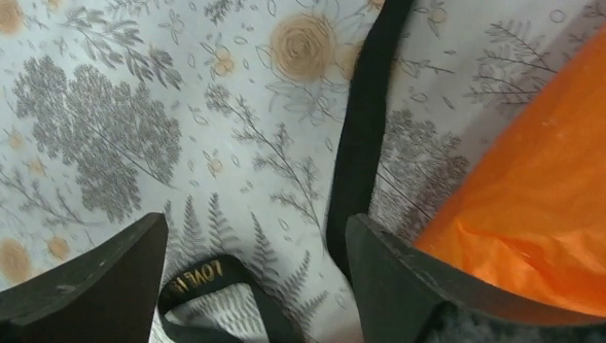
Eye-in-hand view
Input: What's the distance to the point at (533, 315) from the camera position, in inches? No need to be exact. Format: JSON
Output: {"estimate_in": 3}
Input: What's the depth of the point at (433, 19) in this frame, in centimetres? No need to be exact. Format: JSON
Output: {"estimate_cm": 24}
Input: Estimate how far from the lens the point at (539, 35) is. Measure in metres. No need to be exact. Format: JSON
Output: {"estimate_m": 0.23}
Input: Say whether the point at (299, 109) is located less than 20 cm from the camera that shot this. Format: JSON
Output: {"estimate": false}
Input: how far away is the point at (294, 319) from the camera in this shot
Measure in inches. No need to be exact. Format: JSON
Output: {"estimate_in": 12}
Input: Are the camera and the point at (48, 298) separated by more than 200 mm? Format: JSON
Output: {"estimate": false}
